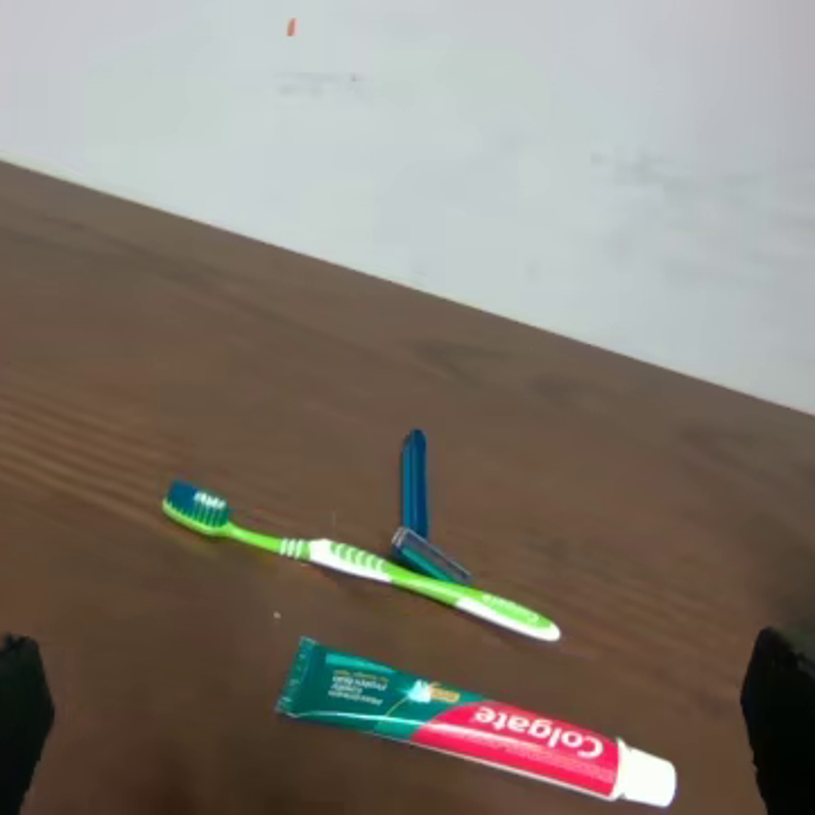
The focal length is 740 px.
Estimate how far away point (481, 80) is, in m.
0.529
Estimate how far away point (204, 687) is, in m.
0.267
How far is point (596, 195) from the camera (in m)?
0.554
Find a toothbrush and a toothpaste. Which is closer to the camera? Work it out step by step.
Toothbrush: pixel (195, 508), depth: about 32.9 cm
Toothpaste: pixel (345, 691), depth: about 26.8 cm
Comparison: 26.8 < 32.9
Closer: toothpaste
